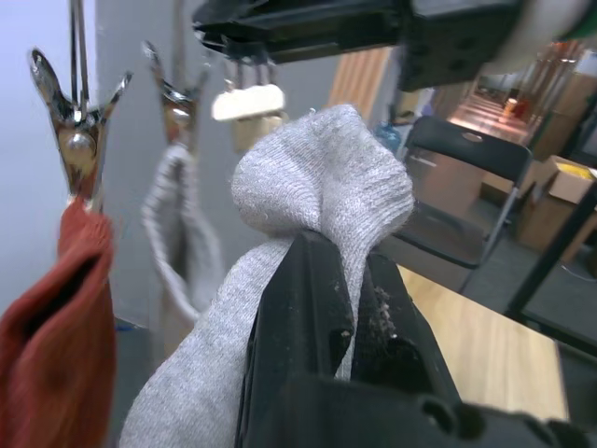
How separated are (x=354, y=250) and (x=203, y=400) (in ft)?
0.155

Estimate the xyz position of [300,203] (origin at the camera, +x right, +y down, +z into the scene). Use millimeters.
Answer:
(0, -5, 94)

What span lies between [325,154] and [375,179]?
0.055 ft

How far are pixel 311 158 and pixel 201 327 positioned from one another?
5.2cm

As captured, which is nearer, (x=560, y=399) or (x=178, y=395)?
(x=178, y=395)

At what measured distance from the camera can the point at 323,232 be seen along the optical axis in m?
0.086

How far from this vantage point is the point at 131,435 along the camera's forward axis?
8.1 centimetres

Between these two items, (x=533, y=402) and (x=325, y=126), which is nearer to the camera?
(x=325, y=126)

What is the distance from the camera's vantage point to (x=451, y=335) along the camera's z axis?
0.526m

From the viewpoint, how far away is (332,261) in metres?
0.073

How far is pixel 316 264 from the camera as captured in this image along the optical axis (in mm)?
72

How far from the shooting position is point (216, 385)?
8.3 cm

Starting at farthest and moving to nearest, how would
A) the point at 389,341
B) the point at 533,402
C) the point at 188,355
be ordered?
1. the point at 533,402
2. the point at 188,355
3. the point at 389,341

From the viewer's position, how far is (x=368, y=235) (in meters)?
0.082

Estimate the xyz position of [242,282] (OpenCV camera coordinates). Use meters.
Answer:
(-0.015, 0.015, 0.097)

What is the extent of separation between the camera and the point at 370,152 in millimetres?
89

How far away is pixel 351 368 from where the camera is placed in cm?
7.3

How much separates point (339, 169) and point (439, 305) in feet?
1.820

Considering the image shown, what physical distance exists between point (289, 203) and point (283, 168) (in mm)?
11

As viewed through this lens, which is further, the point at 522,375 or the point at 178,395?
the point at 522,375

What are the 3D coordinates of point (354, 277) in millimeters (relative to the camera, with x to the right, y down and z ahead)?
(12, 11, 76)

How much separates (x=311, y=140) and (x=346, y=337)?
0.185 ft

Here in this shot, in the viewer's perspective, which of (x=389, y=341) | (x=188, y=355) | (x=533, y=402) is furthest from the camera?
(x=533, y=402)
